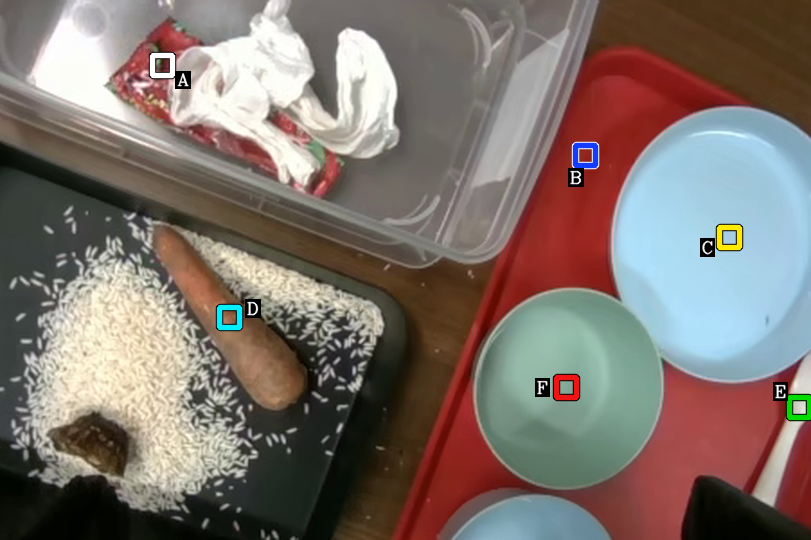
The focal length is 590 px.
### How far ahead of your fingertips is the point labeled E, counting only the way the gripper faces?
~0.269 m

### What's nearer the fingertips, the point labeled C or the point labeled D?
the point labeled D

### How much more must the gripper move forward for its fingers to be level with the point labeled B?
~0.320 m

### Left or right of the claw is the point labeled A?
left

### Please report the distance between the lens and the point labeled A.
~0.325 m

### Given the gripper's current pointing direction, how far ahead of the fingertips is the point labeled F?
~0.253 m

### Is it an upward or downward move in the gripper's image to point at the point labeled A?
up

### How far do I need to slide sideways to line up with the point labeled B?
right by 0.119 m

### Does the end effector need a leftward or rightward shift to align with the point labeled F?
right

